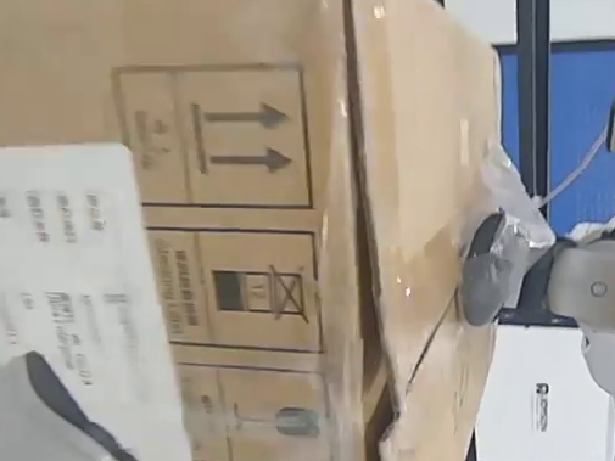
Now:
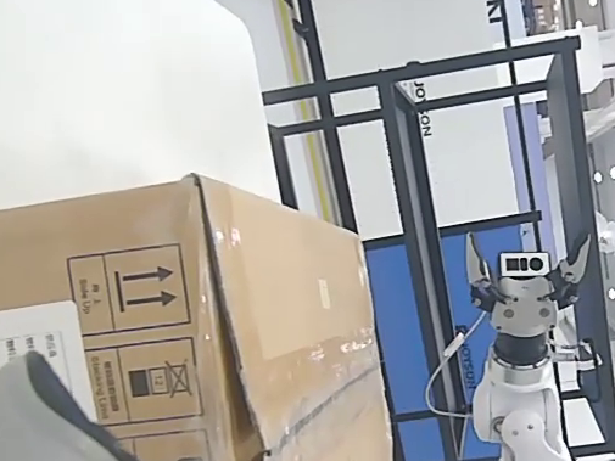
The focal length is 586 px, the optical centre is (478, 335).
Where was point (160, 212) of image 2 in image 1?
[269, 2]
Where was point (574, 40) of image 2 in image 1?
out of view
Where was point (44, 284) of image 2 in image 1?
[81, 110]
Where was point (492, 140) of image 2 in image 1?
out of view
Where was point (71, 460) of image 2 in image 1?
on the gripper
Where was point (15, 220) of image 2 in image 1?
out of view
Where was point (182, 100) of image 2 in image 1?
out of view
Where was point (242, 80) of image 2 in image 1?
out of view
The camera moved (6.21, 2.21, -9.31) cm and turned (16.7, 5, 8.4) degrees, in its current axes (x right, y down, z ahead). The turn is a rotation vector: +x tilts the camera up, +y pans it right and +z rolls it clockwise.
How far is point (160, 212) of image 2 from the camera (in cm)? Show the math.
Match in image 1: (269, 2)
Lens distortion: too large to triangulate
Depth ≈ 23.1 cm
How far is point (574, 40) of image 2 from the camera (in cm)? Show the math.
Match in image 1: out of view, so can't triangulate
Depth ≈ 103.1 cm
